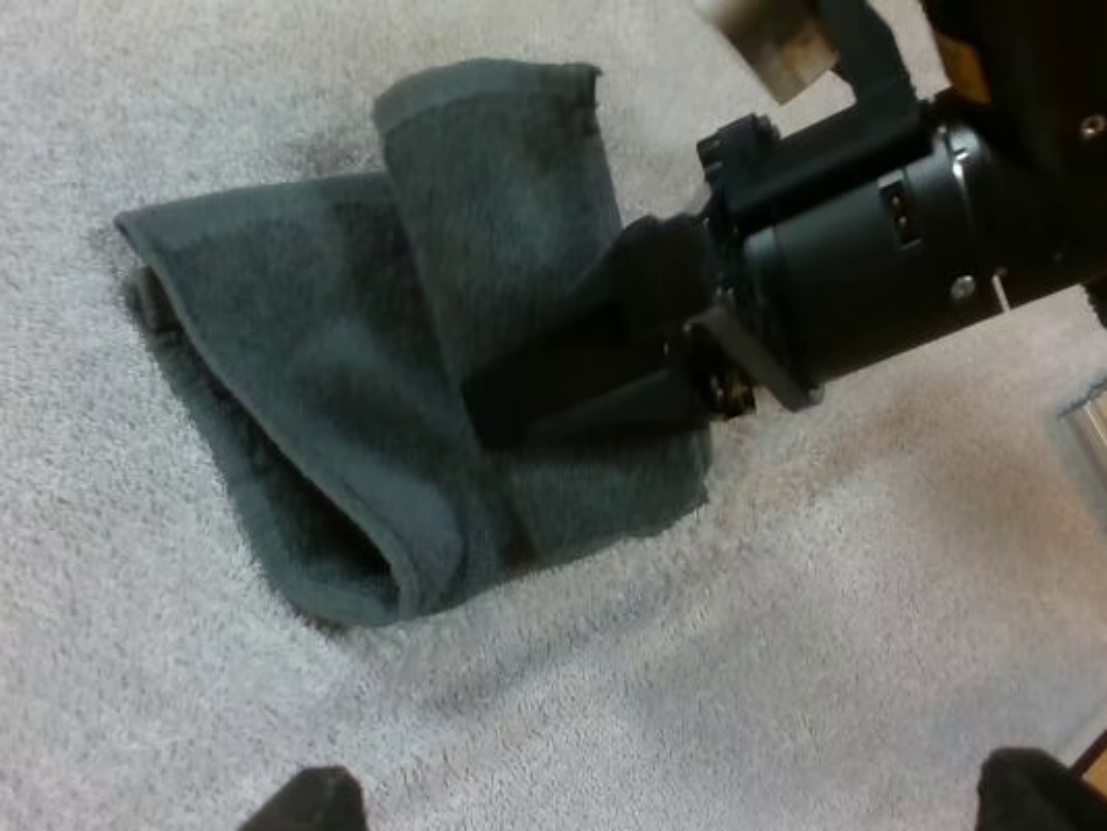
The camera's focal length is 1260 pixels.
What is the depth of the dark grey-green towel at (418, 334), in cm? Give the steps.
True size ≈ 13.2 cm
Endpoints: (360, 176), (508, 577)
Size in the image = sqrt((508 - 360)^2 + (577 - 176)^2) = 427 px
Distance from the camera = focal length * true size / size in the image = 1260 * 13.2 / 427 = 39.0 cm
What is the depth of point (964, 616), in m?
0.505
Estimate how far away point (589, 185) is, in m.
0.302
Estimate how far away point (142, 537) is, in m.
0.328
